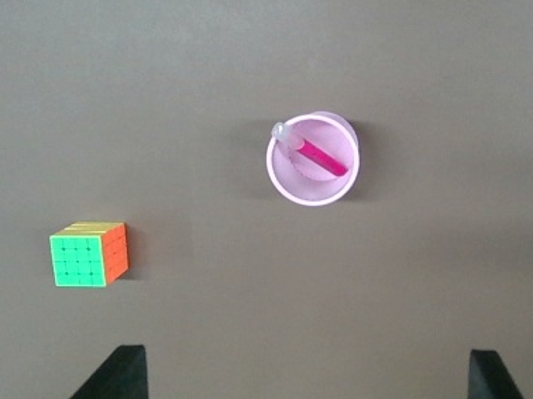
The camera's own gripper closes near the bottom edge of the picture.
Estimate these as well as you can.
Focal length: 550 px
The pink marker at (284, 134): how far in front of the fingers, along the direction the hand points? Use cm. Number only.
36
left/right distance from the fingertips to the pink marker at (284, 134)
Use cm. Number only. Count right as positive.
-5
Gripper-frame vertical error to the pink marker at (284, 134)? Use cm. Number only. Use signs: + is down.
-7
